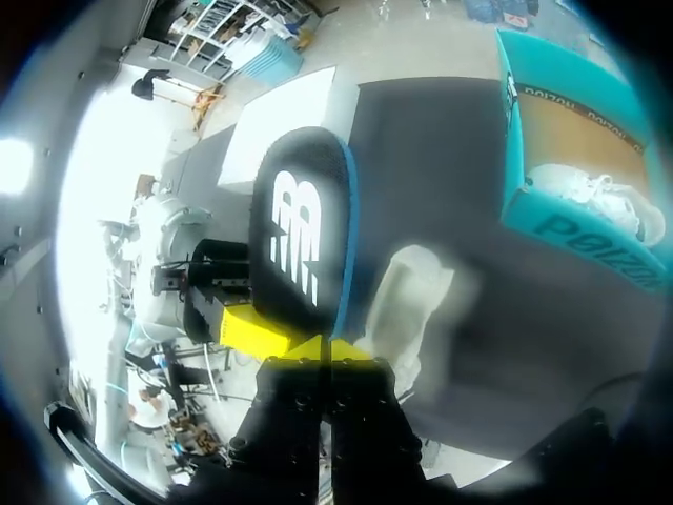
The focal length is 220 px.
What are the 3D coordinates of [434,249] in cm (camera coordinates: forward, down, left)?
(32.5, -0.8, -16.6)

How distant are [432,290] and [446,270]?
0.140 feet

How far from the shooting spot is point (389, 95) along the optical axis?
379 mm

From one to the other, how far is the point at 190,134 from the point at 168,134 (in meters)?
0.505

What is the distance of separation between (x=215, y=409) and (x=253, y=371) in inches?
66.76

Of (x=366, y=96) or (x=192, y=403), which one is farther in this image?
(x=192, y=403)

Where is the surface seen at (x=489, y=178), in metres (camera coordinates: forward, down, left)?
(0.271, -0.122, -0.254)

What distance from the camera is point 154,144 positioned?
9.206ft

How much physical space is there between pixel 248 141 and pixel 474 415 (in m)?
0.782

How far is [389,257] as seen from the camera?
0.370m

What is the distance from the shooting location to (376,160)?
1.290 feet

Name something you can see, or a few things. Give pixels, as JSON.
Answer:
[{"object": "insole", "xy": [303, 231]}]

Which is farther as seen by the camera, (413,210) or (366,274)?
(366,274)

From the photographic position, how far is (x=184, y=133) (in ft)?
10.680

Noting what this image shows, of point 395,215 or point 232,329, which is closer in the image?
point 232,329

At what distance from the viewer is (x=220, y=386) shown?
225.2 cm

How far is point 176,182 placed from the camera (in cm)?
135.2

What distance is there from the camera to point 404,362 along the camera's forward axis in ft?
0.865
